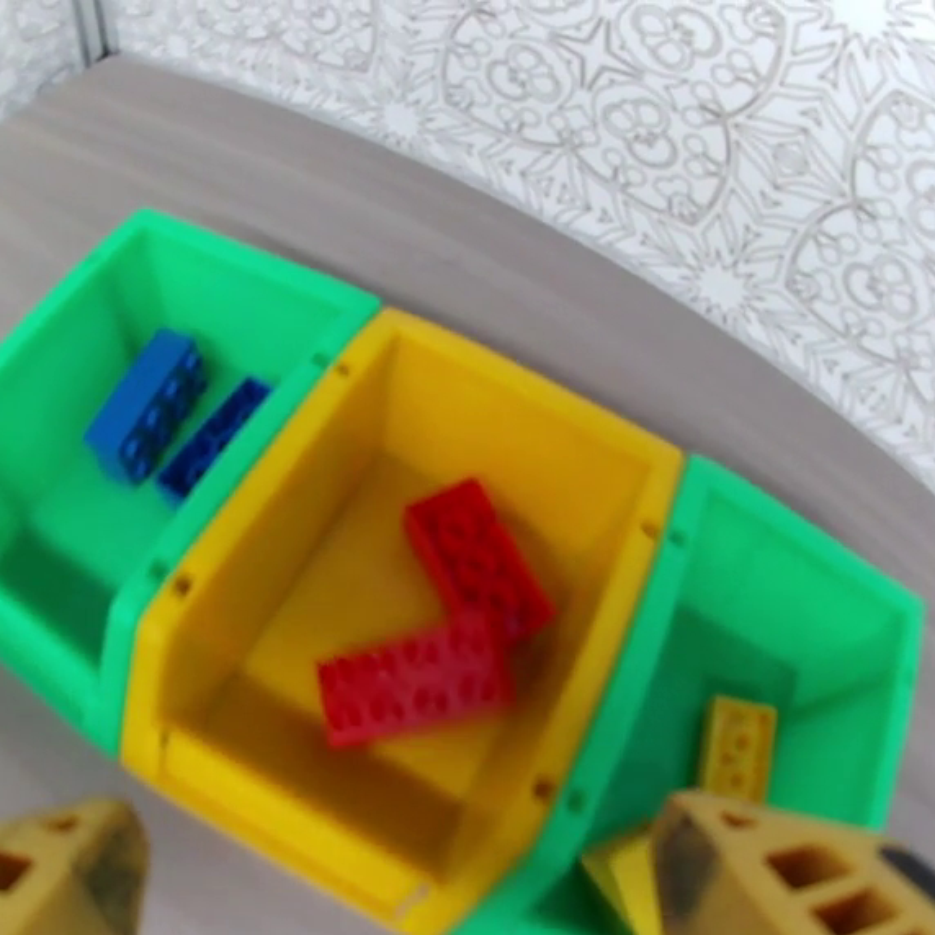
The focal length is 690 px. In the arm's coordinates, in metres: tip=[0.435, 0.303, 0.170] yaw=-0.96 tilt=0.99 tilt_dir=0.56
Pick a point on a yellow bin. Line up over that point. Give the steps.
Yellow bin: at (409, 826)
Where the gripper would land: (391, 848)
Error right in the image: about 0.009 m
Error up in the image: about 0.009 m
Image right, in the arm's axes = (cos(yaw), sin(yaw)) = (cos(-0.96), sin(-0.96)) = (0.574, -0.819)
Image up, in the arm's axes = (-sin(yaw), cos(yaw)) = (0.819, 0.574)
Move = error right * image right + error up * image up = 0.009 * (0.574, -0.819) + 0.009 * (0.819, 0.574) = (0.013, -0.002) m
Target = tip + move = (0.435, 0.303) + (0.013, -0.002) = (0.448, 0.301) m
Distance to move = sqrt(0.013^2 + (-0.002)^2) = 0.013 m
Lined up before moving (within 0.02 m)? 0.013 < 0.02, so yes
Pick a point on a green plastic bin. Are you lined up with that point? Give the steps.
Green plastic bin: at (46, 556)
Where the gripper would land: (391, 848)
Error right in the image: about -0.147 m
Error up in the image: about 0.109 m
Image right, in the arm's axes = (cos(yaw), sin(yaw)) = (cos(-0.96), sin(-0.96)) = (0.574, -0.819)
Image up, in the arm's axes = (-sin(yaw), cos(yaw)) = (0.819, 0.574)
Move = error right * image right + error up * image up = -0.147 * (0.574, -0.819) + 0.109 * (0.819, 0.574) = (0.005, 0.183) m
Target = tip + move = (0.435, 0.303) + (0.005, 0.183) = (0.440, 0.486) m
Distance to move = sqrt(0.005^2 + 0.183^2) = 0.183 m
Lined up (within 0.02 m)? 0.183 >= 0.02, so no
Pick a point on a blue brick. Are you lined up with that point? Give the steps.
Blue brick: at (164, 381)
Where the gripper would land: (391, 848)
Error right in the image: about -0.095 m
Error up in the image: about 0.176 m
Image right, in the arm's axes = (cos(yaw), sin(yaw)) = (cos(-0.96), sin(-0.96)) = (0.574, -0.819)
Image up, in the arm's axes = (-sin(yaw), cos(yaw)) = (0.819, 0.574)
Move = error right * image right + error up * image up = -0.095 * (0.574, -0.819) + 0.176 * (0.819, 0.574) = (0.090, 0.179) m
Target = tip + move = (0.435, 0.303) + (0.090, 0.179) = (0.525, 0.482) m
Distance to move = sqrt(0.090^2 + 0.179^2) = 0.200 m
Lined up (within 0.02 m)? 0.200 >= 0.02, so no
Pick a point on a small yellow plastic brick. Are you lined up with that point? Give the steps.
Small yellow plastic brick: at (741, 726)
Where the gripper would land: (391, 848)
Error right in the image: about 0.143 m
Error up in the image: about 0.037 m
Image right, in the arm's axes = (cos(yaw), sin(yaw)) = (cos(-0.96), sin(-0.96)) = (0.574, -0.819)
Image up, in the arm's axes = (-sin(yaw), cos(yaw)) = (0.819, 0.574)
Move = error right * image right + error up * image up = 0.143 * (0.574, -0.819) + 0.037 * (0.819, 0.574) = (0.112, -0.096) m
Target = tip + move = (0.435, 0.303) + (0.112, -0.096) = (0.547, 0.207) m
Distance to move = sqrt(0.112^2 + (-0.096)^2) = 0.148 m
Lined up (within 0.02 m)? 0.148 >= 0.02, so no
